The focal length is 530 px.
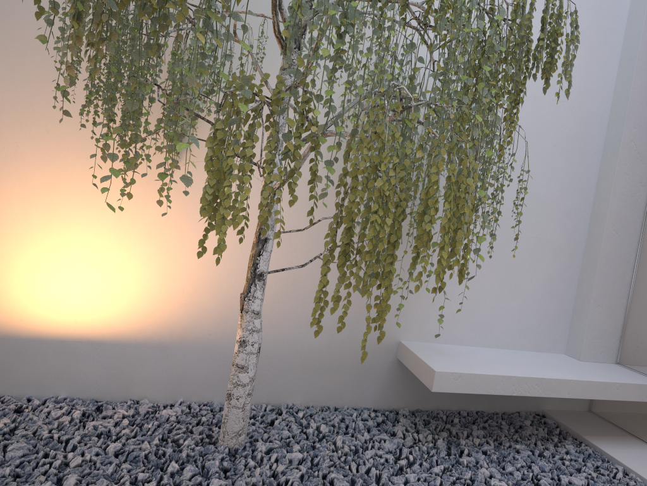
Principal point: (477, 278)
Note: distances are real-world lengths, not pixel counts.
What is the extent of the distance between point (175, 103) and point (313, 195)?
612mm

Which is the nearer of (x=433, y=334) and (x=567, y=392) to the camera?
(x=567, y=392)

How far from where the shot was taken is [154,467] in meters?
2.03

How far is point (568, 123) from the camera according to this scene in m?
3.43

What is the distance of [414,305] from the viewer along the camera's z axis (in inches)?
125

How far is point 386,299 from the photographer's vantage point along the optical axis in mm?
1545

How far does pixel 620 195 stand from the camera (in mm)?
3414

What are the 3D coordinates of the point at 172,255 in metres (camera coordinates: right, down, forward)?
(-1.51, -0.12, 2.66)

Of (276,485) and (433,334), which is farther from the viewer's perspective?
(433,334)

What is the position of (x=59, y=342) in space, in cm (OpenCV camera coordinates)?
(-196, 30, 252)

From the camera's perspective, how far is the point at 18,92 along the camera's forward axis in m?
2.36

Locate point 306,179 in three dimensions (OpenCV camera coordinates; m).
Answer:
(-0.91, -0.54, 2.86)

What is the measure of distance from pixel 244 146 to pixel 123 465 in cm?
135

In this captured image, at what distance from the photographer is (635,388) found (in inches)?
118

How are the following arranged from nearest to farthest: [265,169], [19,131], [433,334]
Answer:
[265,169] < [19,131] < [433,334]

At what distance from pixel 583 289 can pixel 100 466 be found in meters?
2.69

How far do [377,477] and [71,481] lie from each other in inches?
42.3

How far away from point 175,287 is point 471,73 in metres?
1.83

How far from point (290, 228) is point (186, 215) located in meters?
0.50

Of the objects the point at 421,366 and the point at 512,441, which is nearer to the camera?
the point at 421,366

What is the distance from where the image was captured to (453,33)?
1679 millimetres

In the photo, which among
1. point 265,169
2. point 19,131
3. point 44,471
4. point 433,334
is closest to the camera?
point 265,169

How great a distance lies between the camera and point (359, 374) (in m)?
3.09
